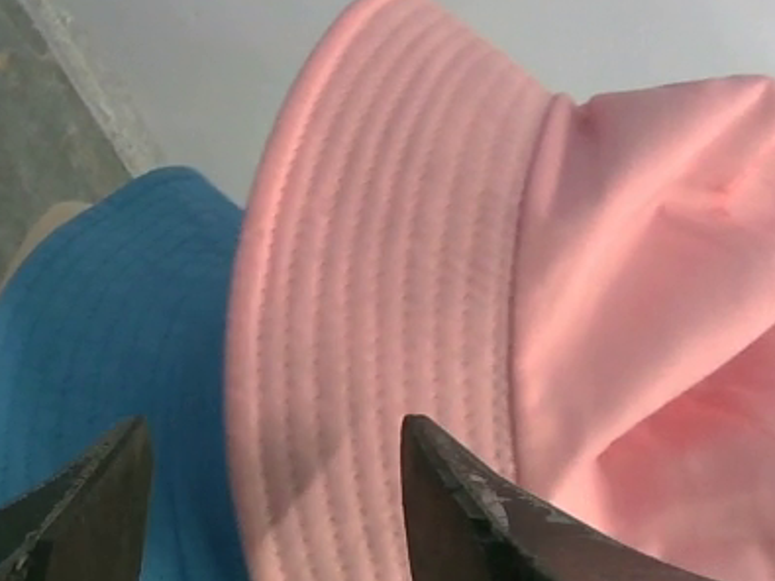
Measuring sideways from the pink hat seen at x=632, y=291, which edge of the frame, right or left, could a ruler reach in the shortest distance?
Right
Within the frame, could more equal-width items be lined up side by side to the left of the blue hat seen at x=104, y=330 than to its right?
No
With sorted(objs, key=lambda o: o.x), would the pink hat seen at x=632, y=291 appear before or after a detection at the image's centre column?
After
